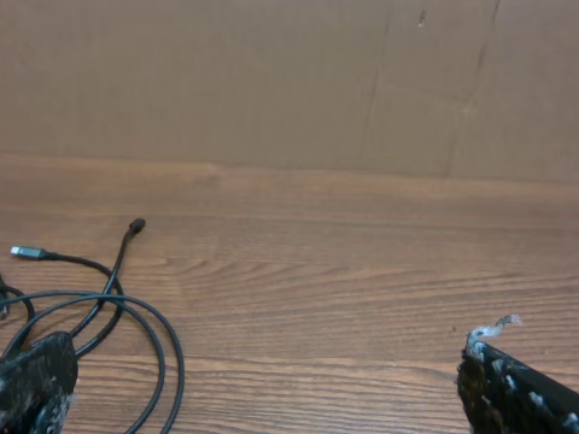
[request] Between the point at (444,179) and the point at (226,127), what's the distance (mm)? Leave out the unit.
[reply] 355
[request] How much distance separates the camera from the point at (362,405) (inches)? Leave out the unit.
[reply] 10.7
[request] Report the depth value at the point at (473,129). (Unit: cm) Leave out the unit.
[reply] 61.7
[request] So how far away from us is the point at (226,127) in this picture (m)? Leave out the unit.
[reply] 0.589
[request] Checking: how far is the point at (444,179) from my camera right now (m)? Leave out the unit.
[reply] 0.637
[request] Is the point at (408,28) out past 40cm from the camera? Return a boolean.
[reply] true
